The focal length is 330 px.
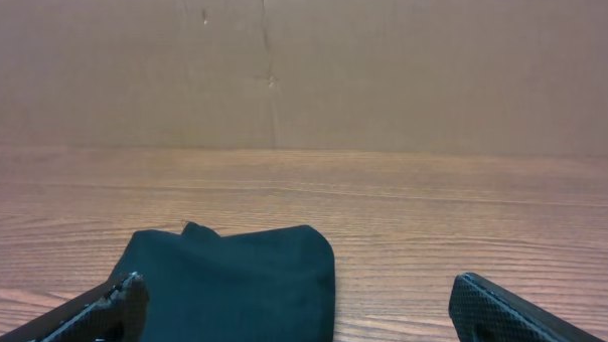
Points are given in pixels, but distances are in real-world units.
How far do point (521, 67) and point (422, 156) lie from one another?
0.210 meters

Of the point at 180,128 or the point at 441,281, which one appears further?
the point at 180,128

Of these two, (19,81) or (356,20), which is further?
(19,81)

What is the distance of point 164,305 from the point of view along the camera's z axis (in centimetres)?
24.8

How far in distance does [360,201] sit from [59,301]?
14.43 inches

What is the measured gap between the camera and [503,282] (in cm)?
33.2

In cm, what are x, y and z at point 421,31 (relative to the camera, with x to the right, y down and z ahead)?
(18.6, -22.2, 51.8)

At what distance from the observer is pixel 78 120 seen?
644 mm

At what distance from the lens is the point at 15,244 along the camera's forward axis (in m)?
0.391

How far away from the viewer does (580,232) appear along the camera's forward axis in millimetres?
400

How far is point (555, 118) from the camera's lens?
22.38 inches

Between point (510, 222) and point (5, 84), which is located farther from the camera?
point (5, 84)

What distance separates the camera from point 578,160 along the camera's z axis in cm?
57.3

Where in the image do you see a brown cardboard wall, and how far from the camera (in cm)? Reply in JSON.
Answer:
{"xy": [383, 71], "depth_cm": 55.4}

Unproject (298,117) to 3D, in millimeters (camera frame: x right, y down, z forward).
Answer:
(-10, -100, 605)

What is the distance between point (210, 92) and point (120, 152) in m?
0.226

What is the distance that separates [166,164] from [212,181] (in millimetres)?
122

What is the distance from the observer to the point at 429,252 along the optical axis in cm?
37.2
